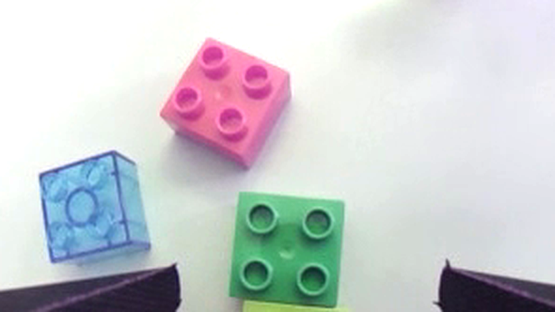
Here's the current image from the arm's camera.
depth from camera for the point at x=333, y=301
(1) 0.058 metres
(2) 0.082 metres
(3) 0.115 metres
3
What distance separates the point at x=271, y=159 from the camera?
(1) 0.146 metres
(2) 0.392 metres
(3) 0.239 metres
1
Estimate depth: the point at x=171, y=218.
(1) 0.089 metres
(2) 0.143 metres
2
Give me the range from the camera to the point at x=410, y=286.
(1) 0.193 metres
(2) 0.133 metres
2
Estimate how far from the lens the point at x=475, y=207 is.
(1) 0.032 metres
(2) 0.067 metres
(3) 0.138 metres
3
